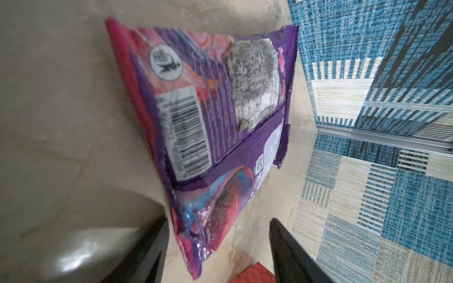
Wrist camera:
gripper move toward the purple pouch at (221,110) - right by 0.2 cm, up by 6.5 cm, forward by 1.0 cm
